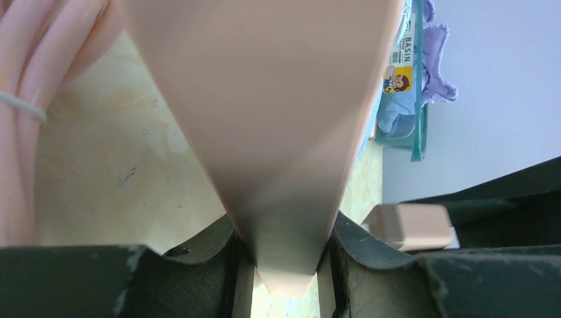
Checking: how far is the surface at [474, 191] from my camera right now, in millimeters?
190 mm.
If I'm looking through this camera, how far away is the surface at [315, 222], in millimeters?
79 mm.
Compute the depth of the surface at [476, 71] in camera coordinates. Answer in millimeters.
621 mm.
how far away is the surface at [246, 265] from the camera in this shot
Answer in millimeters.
82 mm.
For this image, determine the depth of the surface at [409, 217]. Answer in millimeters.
173 mm.
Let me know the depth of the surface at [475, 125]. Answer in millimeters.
630 mm.
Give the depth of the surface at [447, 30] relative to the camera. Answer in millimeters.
491 mm.
